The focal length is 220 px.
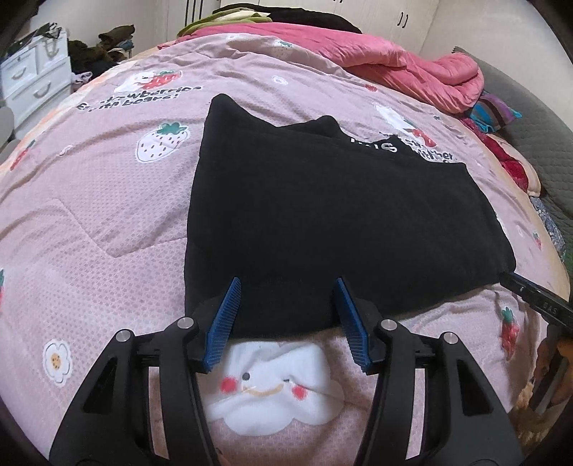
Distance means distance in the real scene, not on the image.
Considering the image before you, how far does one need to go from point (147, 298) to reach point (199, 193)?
0.267 feet

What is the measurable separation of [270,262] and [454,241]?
0.670 feet

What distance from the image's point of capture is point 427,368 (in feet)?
0.200

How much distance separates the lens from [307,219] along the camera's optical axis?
6.25 inches

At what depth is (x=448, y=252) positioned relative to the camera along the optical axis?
17.8 cm

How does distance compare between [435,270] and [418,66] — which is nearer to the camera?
[435,270]

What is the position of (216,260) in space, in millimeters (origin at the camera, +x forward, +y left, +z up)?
(129, 42, -19)

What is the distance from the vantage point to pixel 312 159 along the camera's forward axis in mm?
200

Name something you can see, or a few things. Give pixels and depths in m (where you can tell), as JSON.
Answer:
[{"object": "black garment", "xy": [322, 214], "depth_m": 0.164}, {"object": "pink strawberry-print bedcover", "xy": [89, 214]}]

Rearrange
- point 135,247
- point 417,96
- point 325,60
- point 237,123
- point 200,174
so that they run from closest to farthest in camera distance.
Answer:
point 135,247 < point 200,174 < point 237,123 < point 325,60 < point 417,96

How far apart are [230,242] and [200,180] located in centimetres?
5.7

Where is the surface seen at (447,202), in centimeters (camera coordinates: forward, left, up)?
(23.1, -21.0, 3.4)

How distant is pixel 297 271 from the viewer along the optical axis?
5.41 inches

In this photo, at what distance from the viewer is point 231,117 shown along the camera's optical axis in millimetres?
187

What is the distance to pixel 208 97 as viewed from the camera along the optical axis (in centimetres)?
27.8

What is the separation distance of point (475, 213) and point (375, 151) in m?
0.181

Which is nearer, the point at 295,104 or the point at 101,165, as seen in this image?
the point at 101,165

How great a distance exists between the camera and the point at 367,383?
0.107 m
